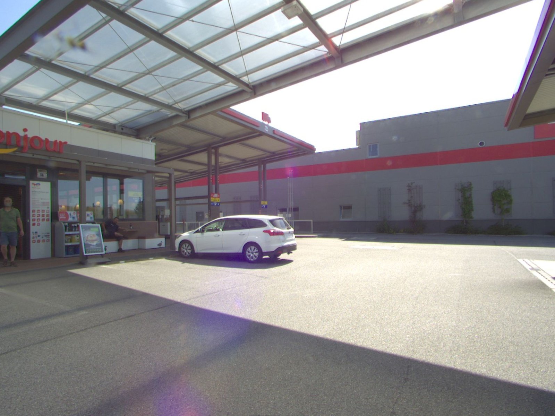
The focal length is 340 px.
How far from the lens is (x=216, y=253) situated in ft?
37.0

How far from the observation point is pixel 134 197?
16090 millimetres

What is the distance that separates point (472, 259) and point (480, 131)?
16.7 meters

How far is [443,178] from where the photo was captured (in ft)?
87.3

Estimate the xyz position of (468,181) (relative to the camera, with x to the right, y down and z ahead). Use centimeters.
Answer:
(1403, -183, 2579)

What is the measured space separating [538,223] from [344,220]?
43.9 ft

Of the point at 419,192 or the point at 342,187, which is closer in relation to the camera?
the point at 419,192

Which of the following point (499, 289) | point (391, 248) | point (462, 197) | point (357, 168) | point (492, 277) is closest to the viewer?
point (499, 289)

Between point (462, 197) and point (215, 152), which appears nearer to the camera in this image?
point (215, 152)

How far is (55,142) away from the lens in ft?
30.7

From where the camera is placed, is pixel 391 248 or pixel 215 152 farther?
pixel 215 152

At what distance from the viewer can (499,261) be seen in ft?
38.8

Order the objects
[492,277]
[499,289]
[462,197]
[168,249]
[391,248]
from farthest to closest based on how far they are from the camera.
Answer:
[462,197], [391,248], [168,249], [492,277], [499,289]

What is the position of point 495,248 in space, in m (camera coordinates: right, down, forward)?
(10.03, 1.82, 16.16)

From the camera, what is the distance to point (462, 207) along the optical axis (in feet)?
84.9

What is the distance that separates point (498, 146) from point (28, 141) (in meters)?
27.7

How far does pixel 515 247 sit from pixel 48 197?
19.9 metres

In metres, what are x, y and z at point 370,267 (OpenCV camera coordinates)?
(2.74, 1.69, 10.17)

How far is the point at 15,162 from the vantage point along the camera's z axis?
9855 mm

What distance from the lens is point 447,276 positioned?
28.8ft

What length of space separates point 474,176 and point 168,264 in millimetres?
23814

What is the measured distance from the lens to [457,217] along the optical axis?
26107 mm

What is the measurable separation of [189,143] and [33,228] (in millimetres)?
12291
